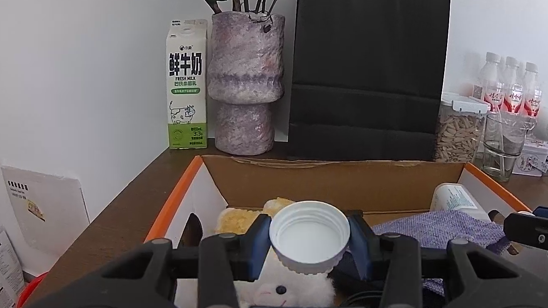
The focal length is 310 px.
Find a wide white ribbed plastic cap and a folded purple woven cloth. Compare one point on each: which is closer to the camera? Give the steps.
Wide white ribbed plastic cap: at (309, 242), depth: about 12.9 cm
Folded purple woven cloth: at (438, 227), depth: about 23.6 cm
Compare the depths: 12.9 < 23.6
Closer to the camera: wide white ribbed plastic cap
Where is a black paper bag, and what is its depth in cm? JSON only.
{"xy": [368, 76], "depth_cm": 49.2}
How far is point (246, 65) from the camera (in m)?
0.47
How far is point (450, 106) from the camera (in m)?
0.50
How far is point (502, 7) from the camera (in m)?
0.54
